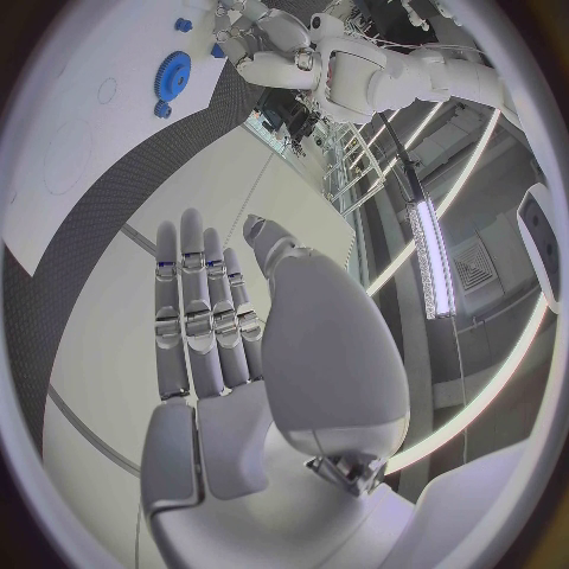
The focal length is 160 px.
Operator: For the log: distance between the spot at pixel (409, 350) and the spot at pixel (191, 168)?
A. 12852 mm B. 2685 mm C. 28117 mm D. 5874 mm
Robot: B.
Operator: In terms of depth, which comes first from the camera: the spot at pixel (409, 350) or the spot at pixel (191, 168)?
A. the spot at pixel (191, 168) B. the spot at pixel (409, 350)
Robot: A.
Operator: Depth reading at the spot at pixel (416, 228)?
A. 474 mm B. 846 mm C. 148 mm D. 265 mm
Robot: A.
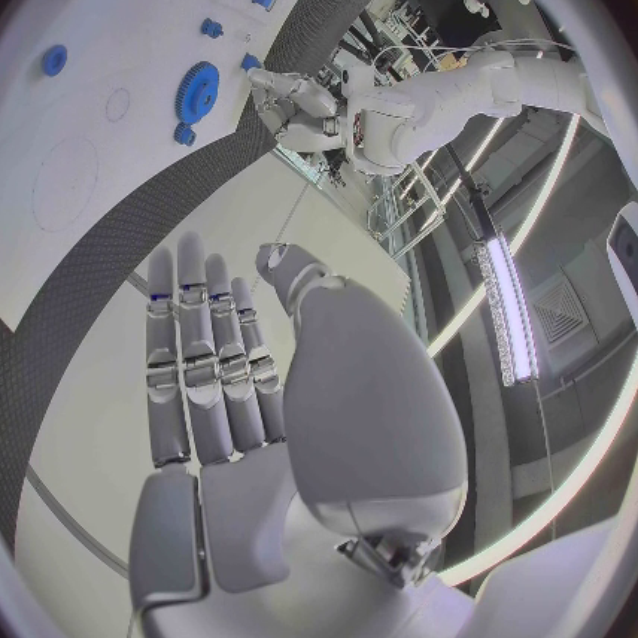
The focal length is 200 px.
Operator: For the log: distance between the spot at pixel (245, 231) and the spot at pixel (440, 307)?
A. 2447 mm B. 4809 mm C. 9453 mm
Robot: A.
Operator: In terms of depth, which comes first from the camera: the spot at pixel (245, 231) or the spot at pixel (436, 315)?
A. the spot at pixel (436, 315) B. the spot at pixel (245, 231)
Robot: B.
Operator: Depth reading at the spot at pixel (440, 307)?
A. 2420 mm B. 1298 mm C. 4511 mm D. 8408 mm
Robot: A.
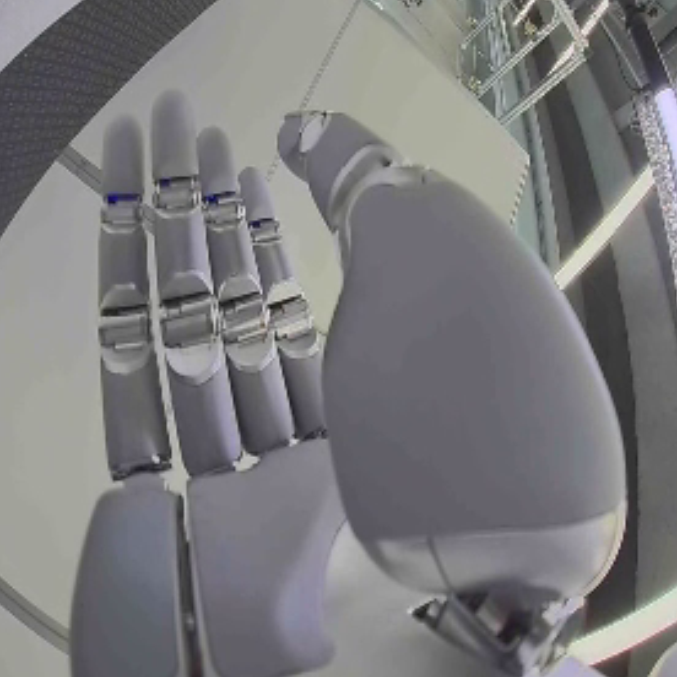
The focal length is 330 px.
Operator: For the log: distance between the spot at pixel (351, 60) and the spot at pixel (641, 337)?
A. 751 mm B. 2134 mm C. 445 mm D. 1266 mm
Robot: B.
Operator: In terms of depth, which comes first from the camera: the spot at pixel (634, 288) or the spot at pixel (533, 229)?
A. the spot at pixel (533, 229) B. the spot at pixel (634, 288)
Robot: B.
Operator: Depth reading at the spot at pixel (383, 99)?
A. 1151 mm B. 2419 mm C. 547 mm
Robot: A.
